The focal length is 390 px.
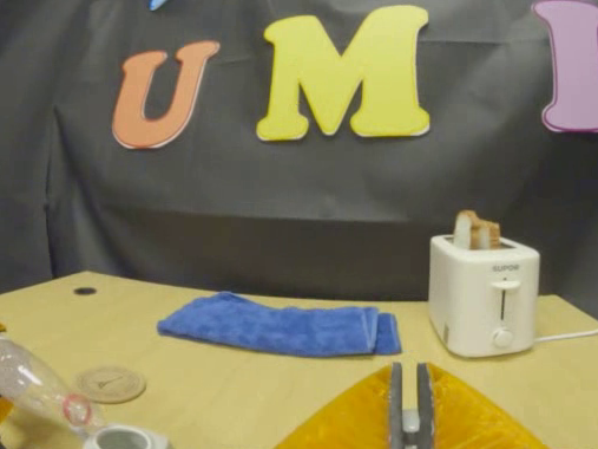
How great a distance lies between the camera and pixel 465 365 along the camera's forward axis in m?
0.444

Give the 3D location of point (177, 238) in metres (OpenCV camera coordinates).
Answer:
(-0.298, 0.035, 0.914)

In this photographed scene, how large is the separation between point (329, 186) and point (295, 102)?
0.705 feet

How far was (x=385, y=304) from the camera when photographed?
75.4 centimetres

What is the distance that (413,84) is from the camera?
0.668 m

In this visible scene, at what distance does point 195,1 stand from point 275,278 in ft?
2.787

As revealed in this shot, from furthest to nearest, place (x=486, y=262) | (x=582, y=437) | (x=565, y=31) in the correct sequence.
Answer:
(x=565, y=31), (x=486, y=262), (x=582, y=437)

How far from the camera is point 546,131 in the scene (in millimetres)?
566

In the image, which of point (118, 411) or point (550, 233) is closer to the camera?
point (118, 411)

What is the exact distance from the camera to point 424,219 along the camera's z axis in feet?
2.256

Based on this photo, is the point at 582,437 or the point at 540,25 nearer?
the point at 582,437

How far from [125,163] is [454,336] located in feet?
2.914

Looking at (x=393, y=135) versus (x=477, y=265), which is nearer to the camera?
(x=477, y=265)

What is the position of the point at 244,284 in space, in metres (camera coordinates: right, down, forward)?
(-0.128, 0.150, 0.877)

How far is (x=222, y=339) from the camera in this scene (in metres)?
0.556

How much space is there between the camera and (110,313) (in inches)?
27.51

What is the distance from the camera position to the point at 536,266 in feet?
1.353

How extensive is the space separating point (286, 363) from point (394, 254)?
0.341m

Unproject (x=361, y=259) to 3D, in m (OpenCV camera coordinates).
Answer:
(0.122, 0.077, 0.757)

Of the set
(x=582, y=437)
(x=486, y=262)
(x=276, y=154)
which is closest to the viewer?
(x=582, y=437)

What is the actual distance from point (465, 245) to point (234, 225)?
0.496 metres

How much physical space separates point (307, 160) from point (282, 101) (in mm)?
157

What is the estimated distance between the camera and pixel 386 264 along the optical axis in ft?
2.428
